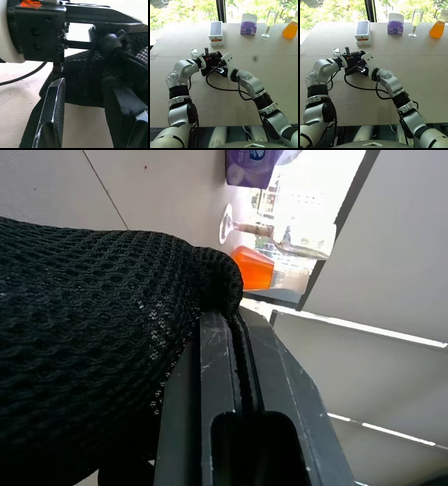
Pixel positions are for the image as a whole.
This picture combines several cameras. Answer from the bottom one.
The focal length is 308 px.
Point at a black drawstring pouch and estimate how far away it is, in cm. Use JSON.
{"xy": [69, 347], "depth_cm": 6.0}
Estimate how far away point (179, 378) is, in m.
0.07
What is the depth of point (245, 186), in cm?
43.1
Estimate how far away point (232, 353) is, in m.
0.07
